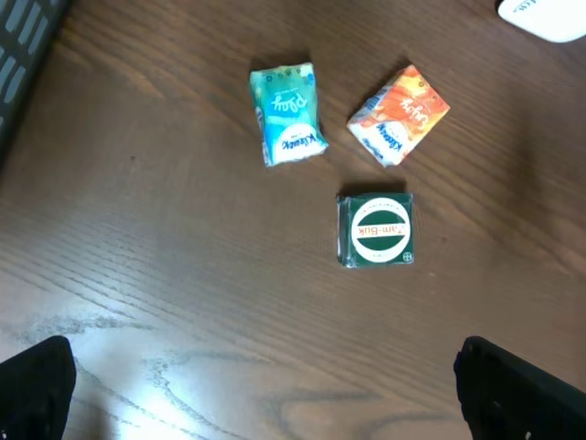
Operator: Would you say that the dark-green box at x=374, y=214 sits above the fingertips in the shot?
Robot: yes
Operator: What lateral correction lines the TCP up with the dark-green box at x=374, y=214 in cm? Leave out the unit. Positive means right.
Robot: +9.6
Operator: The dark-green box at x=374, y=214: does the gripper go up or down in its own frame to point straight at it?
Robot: down
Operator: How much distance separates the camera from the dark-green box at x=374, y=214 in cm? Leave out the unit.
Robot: 34.0
